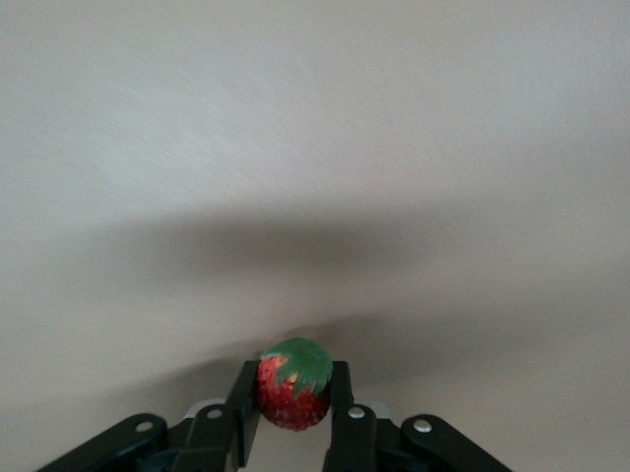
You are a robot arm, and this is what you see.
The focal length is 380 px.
How wide does the strawberry @ (293, 376) measure? 2.5 cm.
Depth estimate for the strawberry @ (293, 376), please. 13.1 cm.
